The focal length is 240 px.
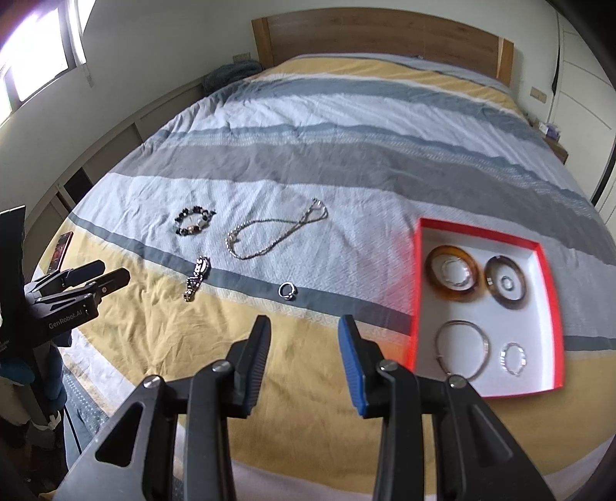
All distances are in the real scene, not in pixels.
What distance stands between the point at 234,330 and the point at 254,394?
181 millimetres

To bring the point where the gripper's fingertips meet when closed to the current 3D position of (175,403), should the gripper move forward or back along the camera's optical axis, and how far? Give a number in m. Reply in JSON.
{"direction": "back", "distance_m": 0.068}

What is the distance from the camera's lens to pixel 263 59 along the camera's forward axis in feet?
4.234

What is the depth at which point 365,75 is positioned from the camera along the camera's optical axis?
88.1 cm

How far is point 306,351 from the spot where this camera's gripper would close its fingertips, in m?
0.099

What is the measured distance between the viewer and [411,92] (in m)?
0.711

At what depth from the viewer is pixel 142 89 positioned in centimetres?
93.8

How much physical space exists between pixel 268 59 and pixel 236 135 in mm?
1387

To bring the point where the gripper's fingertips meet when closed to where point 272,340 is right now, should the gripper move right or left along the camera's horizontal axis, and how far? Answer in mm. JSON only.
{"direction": "left", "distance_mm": 33}

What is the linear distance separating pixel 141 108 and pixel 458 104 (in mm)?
1730

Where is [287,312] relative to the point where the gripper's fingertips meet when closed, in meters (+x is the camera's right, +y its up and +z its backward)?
(-0.019, -0.019, -0.113)

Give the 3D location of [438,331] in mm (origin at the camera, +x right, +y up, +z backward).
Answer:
(140, -75, -212)

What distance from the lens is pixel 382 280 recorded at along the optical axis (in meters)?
0.252

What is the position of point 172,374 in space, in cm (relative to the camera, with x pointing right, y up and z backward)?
(-14.8, -12.7, -21.1)

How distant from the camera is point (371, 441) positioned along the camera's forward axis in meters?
0.155

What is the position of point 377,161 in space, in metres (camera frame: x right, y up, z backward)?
(0.130, 0.176, -0.385)

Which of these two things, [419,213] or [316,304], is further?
[419,213]

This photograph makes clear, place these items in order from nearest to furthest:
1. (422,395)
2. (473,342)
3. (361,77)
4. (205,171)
(422,395)
(473,342)
(205,171)
(361,77)

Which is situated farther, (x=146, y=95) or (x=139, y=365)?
(x=146, y=95)

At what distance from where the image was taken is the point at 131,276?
0.971 ft

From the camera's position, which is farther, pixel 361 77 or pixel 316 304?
pixel 361 77

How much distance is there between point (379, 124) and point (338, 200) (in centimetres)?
32.4

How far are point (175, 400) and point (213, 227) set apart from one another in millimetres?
305

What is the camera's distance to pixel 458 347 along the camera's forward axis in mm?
198

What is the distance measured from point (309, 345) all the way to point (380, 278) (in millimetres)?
107

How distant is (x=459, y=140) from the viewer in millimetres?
443

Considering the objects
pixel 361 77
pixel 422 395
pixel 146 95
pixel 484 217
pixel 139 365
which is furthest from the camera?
pixel 146 95
